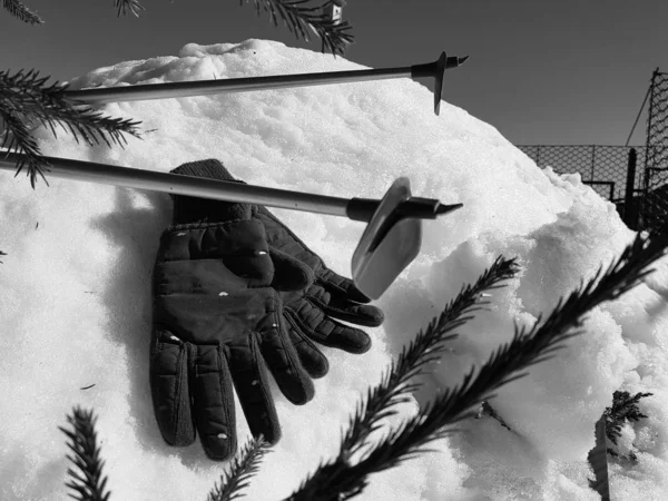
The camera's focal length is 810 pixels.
The z-distance from the camera to the pine branch at column 421, row 357 is 46.2 cm.
The span of the dark glove at column 222, row 327 from edge to edge is 11.7 cm.
